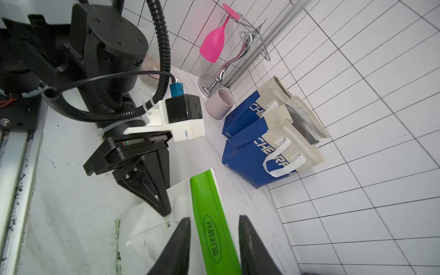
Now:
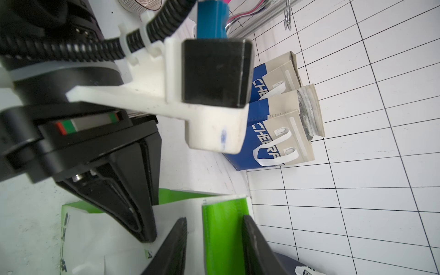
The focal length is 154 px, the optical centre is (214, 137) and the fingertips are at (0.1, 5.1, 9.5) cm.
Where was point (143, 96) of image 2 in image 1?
[153, 126]
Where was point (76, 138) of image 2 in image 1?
[128, 147]
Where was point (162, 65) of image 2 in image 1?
[159, 112]
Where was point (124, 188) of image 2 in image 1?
[150, 175]
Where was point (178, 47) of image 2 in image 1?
[164, 103]
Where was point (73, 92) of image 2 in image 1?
[126, 130]
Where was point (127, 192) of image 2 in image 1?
[151, 178]
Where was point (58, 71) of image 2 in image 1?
[120, 124]
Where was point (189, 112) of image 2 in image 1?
[170, 126]
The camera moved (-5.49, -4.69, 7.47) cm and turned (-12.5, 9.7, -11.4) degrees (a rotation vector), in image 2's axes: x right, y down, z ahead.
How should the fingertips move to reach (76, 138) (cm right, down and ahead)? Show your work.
Same point in image 1: (128, 147)
Lens distortion: small
Corrected for the turn = (128, 147) rotated by (12.5, -9.7, 11.4) degrees = (90, 90)
Parallax in y = 90 - 138 = -48 px
Pixels from centre = 90 - 137 = -47 px
Depth = (focal length · move down - pixels from centre · move ahead) / parallax = (154 · (-4.69) - (-47) · 7.47) / (-48) = (-722.26 - (-351.09)) / (-48) = -371.17 / (-48) = 7.7 cm
Right of the camera = (x - centre x) · depth / focal length = (76 - 214) · 7.7 / 154 = -6.9 cm
Down from the camera = (y - centre y) · depth / focal length = (138 - 137) · 7.7 / 154 = 0.1 cm
Offset = (right, down, depth) - fingertips = (-6.9, 0.1, 7.7) - (0.1, 5.1, 9.5) = (-7.0, -5.0, -1.8) cm
Would closing now pinch that exact spot? no
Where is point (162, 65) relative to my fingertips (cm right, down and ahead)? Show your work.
Same point in image 1: (159, 112)
Lens distortion: small
Corrected for the turn = (159, 112) rotated by (12.5, -9.7, 11.4) degrees = (133, 57)
Parallax in x = 133 - 162 = -29 px
Pixels from centre = 133 - 214 = -81 px
Depth = (focal length · move right - pixels from centre · move ahead) / parallax = (154 · (-5.49) - (-81) · 7.47) / (-29) = (-845.46 - (-605.07)) / (-29) = -240.39 / (-29) = 8.3 cm
Right of the camera ≈ -2.8 cm
Down from the camera ≈ -3.6 cm
Offset = (right, down, depth) - fingertips = (-2.8, -3.6, 8.3) - (0.1, 5.1, 9.5) = (-2.9, -8.7, -1.2) cm
Would closing now pinch that exact spot? no
